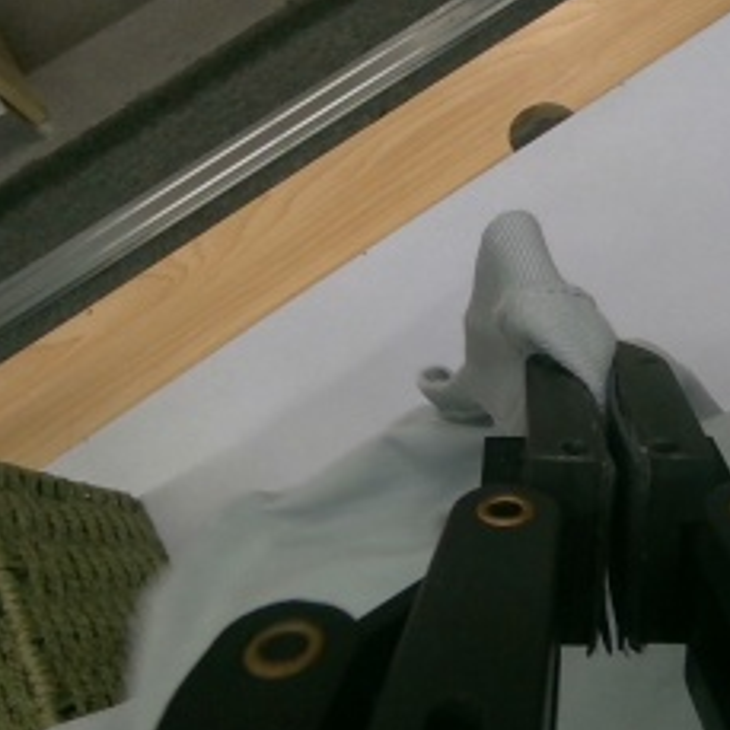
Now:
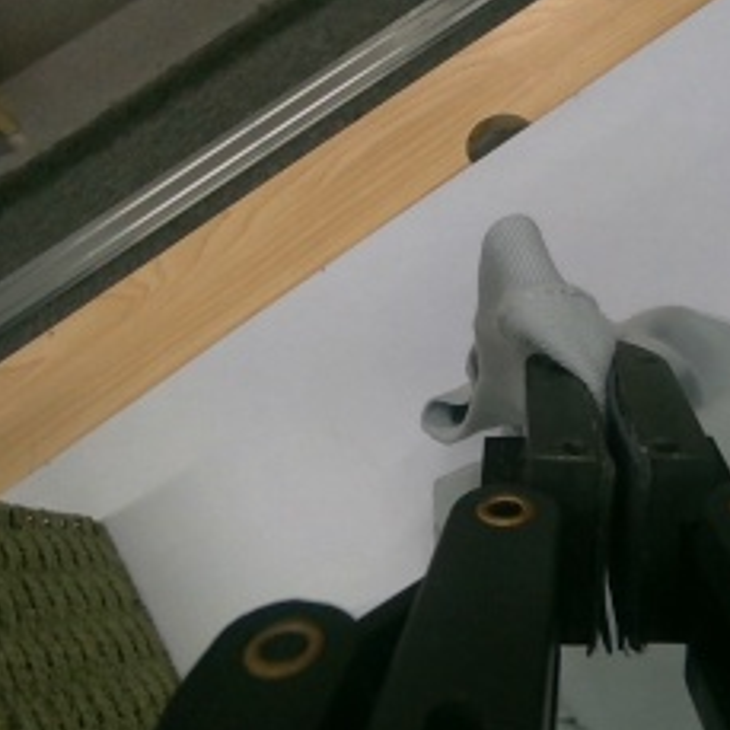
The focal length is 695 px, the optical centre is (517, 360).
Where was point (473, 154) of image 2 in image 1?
[515, 142]
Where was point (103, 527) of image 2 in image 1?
[141, 504]
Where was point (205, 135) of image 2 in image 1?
[231, 127]
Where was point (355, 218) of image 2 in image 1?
[396, 203]
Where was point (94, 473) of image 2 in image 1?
[132, 450]
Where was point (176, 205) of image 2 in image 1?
[201, 196]
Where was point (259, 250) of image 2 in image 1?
[299, 233]
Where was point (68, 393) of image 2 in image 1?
[106, 371]
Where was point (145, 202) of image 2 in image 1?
[170, 192]
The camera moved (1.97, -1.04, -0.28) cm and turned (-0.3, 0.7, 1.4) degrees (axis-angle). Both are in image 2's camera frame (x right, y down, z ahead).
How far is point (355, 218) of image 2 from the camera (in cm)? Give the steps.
In image 1: (396, 203)
Lens distortion: small
Corrected for the turn = (396, 203) rotated by (0.3, -0.7, -1.4) degrees = (383, 202)
Disparity in x = 383 - 355 = 28 px
Pixels from centre = 383 - 517 = -134 px
Depth = (focal length · move right - pixels from centre · move ahead) / disparity = (695 · 1.97 - (-134) · (-0.28)) / 28 = (1369.15 - 37.52) / 28 = 1331.63 / 28 = 47.6 cm
